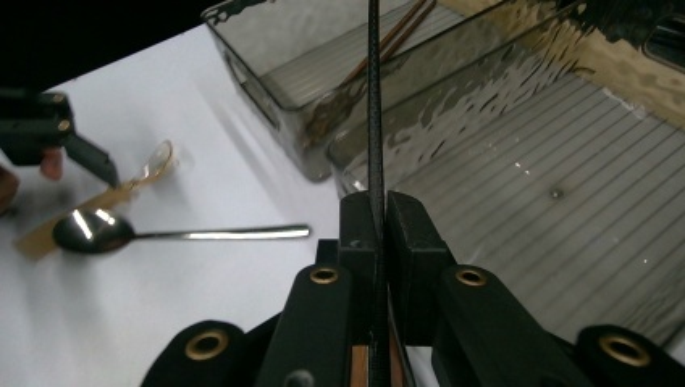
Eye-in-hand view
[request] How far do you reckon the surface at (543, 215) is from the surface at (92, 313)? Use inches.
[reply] 12.0 inches
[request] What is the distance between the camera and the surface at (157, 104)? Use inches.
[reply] 13.7 inches
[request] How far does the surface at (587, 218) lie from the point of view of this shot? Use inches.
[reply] 8.8 inches
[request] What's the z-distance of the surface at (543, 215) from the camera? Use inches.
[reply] 9.0 inches
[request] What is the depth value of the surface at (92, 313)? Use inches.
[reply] 9.1 inches
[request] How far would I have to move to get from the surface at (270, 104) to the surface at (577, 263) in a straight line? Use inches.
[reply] 8.4 inches
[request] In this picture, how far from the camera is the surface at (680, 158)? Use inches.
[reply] 9.5 inches
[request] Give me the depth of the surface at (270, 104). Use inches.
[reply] 8.9 inches
